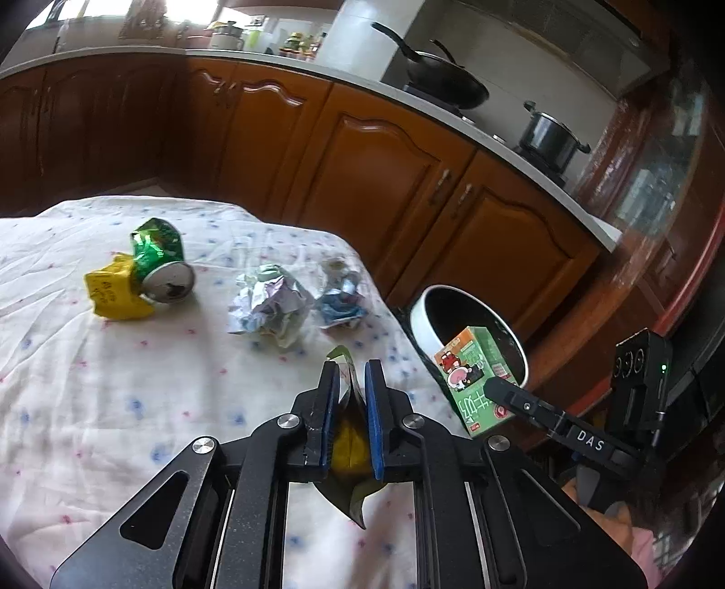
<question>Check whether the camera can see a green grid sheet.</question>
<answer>no</answer>
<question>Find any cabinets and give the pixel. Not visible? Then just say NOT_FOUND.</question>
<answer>281,150</answer>
